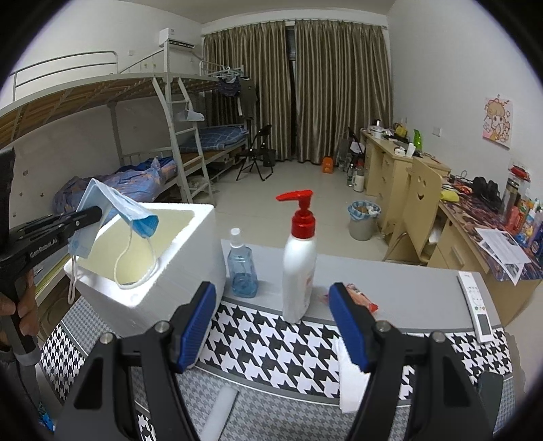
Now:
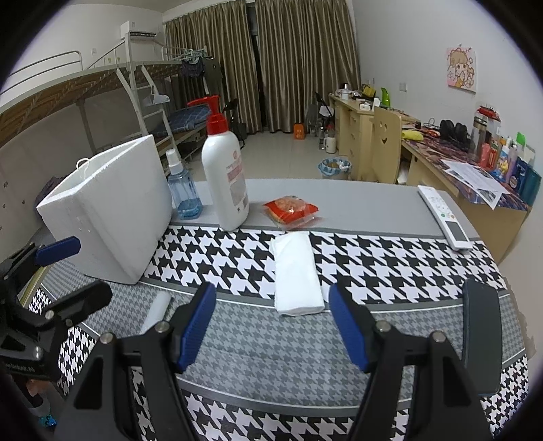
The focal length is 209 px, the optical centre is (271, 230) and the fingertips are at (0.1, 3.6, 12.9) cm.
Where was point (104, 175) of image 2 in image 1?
[166, 277]
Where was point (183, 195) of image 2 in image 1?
[239, 269]
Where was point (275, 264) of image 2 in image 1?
[338, 365]
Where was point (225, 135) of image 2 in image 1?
[310, 241]
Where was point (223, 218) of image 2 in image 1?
[290, 313]
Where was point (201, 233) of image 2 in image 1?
[260, 319]
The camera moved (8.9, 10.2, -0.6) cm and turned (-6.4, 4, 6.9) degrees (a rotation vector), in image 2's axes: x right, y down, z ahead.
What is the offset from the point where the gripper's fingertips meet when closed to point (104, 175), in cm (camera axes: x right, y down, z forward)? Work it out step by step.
In image 1: (166, 277)
Lens distortion: too large to triangulate
Estimated depth ≈ 18.1 cm
Right of the camera ≈ -19.8 cm
Down from the camera ≈ -6.6 cm
Offset = (right, down, depth) - fingertips = (-19.8, -6.6, 18.1) - (0.1, 3.6, 12.9) = (-19.9, -10.2, 5.2) cm
Between the fingers? no
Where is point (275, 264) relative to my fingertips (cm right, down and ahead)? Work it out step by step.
In image 1: (338, 365)
Lens distortion: too large to triangulate
Estimated depth ≈ 26.2 cm
Right of the camera = (x - centre x) * depth / focal length = (275 - 271) * 26.2 / 209 = 0.5 cm
Down from the camera = (y - centre y) * depth / focal length = (264 - 230) * 26.2 / 209 = 4.3 cm
Offset = (right, down, depth) - fingertips = (0.5, 4.3, 26.2) - (0.1, 3.6, 12.9) = (0.4, 0.7, 13.3) cm
Between the fingers? no
